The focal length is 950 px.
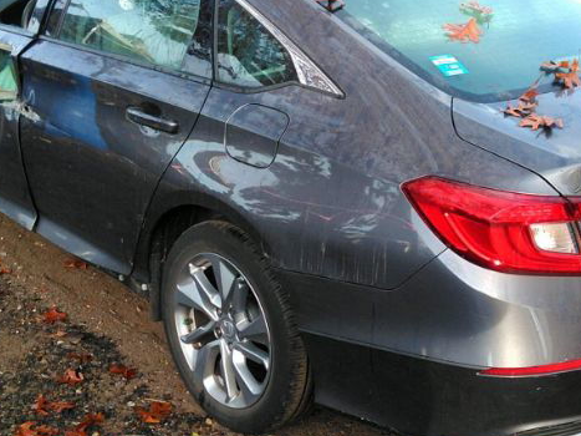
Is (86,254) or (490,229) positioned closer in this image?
(490,229)

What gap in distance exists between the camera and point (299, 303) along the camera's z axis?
2.93 metres

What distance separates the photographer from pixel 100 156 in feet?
11.9

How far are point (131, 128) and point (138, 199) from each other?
26 centimetres

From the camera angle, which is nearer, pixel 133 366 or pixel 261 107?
pixel 261 107

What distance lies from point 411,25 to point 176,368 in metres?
1.59

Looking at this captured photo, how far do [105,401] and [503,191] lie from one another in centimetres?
188

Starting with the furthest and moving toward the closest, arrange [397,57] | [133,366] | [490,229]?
[133,366] > [397,57] > [490,229]

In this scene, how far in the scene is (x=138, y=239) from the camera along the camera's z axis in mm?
3572

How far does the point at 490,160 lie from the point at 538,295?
1.26ft

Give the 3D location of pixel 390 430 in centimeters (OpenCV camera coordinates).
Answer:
(30, 64, 284)

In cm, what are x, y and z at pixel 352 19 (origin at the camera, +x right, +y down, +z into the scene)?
(20, -65, 310)

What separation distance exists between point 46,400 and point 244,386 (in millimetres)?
846

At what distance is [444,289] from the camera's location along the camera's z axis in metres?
2.56

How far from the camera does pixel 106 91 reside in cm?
359

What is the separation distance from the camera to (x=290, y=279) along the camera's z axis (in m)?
2.93

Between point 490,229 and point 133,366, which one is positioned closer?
point 490,229

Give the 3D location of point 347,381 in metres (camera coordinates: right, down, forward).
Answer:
(0.17, 0.50, 2.88)

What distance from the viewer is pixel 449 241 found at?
255 centimetres

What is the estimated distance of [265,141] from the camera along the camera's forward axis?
118 inches

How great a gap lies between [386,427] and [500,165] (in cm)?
88

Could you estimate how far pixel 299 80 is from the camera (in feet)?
9.90

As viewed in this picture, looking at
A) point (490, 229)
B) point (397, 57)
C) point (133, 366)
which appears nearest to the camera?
point (490, 229)
